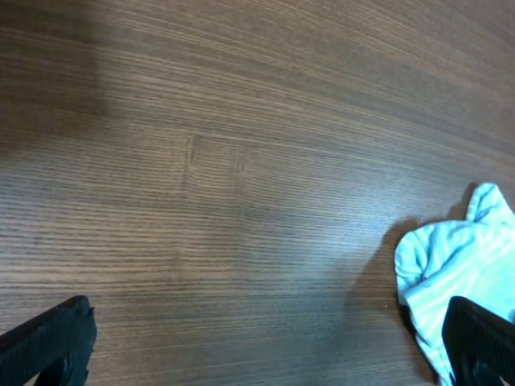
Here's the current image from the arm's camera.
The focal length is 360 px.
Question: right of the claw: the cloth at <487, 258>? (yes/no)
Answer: yes

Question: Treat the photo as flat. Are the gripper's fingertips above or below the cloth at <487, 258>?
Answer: below

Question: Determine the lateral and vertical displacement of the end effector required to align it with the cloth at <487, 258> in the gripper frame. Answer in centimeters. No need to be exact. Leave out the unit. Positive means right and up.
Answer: [20, -14]

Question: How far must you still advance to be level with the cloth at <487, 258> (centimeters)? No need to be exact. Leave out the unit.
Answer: 20

